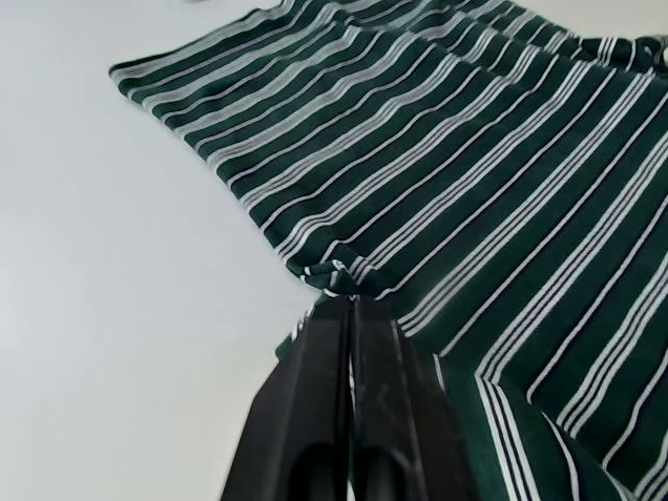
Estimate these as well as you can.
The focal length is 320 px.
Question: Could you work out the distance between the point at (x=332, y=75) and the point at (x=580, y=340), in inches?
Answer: 9.5 in

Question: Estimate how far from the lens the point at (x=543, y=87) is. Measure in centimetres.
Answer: 24.9 cm

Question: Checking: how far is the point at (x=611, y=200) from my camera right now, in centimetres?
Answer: 18.3 cm

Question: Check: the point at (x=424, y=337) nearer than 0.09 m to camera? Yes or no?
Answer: no

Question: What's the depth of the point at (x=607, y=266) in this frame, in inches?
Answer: 6.3 in

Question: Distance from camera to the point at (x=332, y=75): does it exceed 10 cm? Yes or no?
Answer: yes

